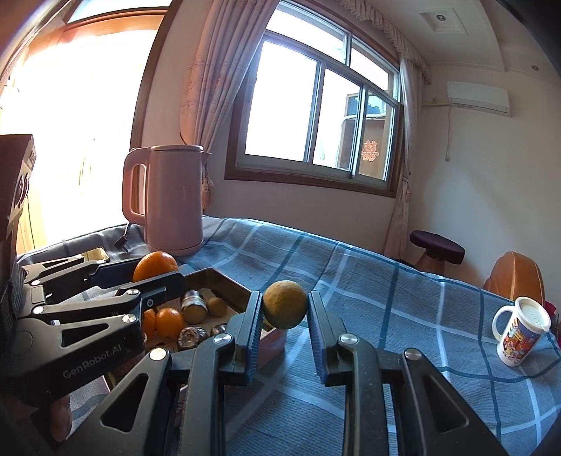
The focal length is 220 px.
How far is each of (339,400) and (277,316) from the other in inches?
5.81

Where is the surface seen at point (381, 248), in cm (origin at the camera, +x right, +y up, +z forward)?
(113.9, -8.0, 230.3)

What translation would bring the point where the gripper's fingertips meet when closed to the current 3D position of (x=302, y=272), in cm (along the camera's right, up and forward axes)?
(3.4, -1.8, 25.2)

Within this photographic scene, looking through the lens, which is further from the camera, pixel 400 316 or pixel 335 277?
pixel 335 277

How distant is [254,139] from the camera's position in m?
1.244

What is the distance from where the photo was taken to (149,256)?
136 mm

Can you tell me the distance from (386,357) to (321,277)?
1.020 ft

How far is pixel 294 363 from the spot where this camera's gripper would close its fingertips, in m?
0.130

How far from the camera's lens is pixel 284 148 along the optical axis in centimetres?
138.4

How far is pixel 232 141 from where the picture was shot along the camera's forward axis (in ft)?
3.564

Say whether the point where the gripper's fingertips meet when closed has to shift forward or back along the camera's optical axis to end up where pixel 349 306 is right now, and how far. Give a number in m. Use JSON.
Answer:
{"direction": "forward", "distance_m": 0.190}

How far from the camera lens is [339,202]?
1.689 meters

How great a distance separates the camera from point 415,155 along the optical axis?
6.676 feet

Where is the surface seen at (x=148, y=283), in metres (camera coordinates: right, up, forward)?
(-0.084, -0.026, 0.113)

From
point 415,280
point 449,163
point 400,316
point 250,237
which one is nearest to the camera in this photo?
point 400,316

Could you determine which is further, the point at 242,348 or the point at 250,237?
the point at 250,237

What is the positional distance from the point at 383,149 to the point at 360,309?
218.5 centimetres

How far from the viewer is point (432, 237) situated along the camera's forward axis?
1.723 m

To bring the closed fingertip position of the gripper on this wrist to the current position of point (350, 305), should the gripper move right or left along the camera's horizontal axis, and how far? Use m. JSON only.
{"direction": "right", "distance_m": 0.106}

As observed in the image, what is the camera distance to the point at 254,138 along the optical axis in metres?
1.239

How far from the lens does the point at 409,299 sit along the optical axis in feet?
1.061

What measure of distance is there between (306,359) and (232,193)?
1.111m

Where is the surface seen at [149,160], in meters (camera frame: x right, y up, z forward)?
(-0.270, 0.164, 0.353)

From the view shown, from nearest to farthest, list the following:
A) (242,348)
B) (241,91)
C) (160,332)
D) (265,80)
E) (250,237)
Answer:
(242,348)
(160,332)
(250,237)
(241,91)
(265,80)

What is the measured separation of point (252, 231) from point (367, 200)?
5.534 feet

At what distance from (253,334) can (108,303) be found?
0.250ft
